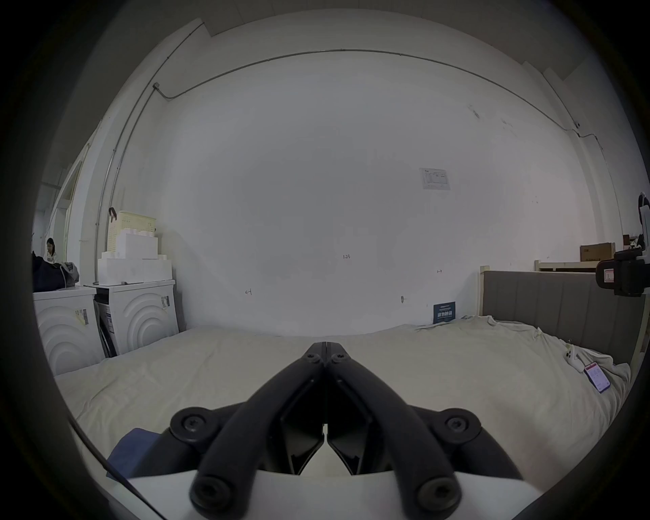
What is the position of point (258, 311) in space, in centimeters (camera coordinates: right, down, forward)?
(-43.4, 32.9, 116.5)

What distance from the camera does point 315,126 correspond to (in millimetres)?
1182

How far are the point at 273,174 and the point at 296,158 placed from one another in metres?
0.196

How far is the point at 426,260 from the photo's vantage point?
1110mm

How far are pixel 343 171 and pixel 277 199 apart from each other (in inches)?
18.41

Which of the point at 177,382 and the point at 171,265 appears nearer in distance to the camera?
the point at 177,382

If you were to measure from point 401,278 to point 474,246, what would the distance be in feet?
1.999

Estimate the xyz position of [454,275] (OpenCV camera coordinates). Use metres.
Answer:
(0.856, 0.096, 1.091)

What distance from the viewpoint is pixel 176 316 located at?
1.091 metres

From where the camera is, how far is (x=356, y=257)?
1140 millimetres

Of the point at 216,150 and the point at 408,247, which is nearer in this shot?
the point at 408,247

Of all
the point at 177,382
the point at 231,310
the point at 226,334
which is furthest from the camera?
the point at 231,310

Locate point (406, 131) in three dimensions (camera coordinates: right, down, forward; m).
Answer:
(0.599, -0.956, 1.130)

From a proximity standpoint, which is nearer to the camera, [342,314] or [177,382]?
[177,382]

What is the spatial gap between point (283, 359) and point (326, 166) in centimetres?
114.9

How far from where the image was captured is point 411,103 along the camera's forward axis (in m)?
1.127

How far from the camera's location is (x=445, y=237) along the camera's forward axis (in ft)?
3.619

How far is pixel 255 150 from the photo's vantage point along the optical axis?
1206 mm

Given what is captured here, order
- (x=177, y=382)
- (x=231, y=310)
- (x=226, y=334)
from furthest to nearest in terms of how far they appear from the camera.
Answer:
(x=231, y=310) → (x=226, y=334) → (x=177, y=382)

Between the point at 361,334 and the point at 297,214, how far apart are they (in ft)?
2.696

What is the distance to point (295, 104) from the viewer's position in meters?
1.198

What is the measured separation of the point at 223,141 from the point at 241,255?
981 mm

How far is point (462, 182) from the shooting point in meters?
1.095
